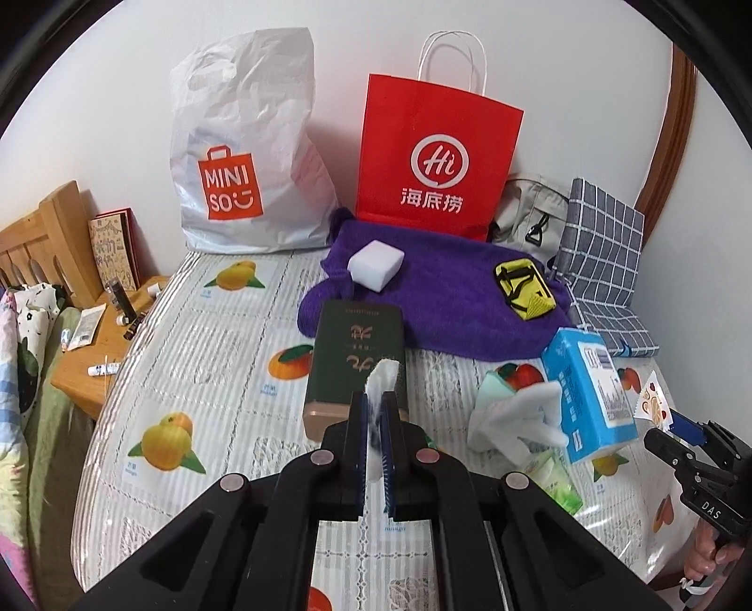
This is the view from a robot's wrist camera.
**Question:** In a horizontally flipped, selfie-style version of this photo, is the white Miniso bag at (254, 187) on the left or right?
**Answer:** right

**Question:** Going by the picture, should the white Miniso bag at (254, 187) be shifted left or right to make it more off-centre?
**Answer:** left

